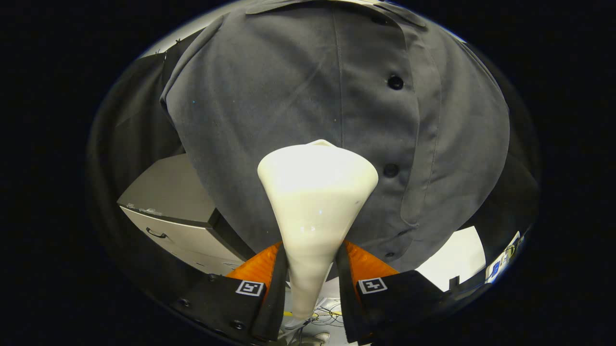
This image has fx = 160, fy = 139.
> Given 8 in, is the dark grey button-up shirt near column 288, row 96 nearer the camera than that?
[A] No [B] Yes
[B] Yes
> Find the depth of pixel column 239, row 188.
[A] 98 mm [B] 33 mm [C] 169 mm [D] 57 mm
[C] 169 mm
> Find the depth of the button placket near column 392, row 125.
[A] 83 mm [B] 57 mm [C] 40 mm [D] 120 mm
[D] 120 mm
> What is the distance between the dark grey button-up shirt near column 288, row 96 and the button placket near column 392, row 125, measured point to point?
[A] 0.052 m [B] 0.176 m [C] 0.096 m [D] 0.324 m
[C] 0.096 m
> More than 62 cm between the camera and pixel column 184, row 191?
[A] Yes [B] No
[B] No
